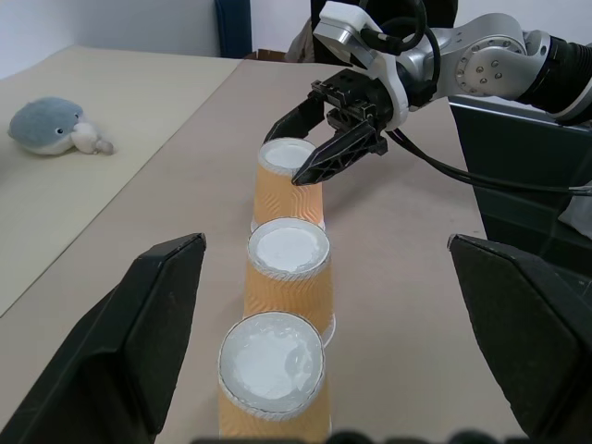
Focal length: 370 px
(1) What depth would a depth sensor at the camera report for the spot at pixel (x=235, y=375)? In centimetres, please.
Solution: 15.8 centimeters
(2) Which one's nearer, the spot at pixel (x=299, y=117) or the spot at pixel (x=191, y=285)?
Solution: the spot at pixel (x=191, y=285)
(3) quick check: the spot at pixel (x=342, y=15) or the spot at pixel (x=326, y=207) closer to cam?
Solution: the spot at pixel (x=342, y=15)
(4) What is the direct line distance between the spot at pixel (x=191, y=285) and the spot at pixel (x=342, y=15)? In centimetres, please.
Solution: 25.8 centimeters
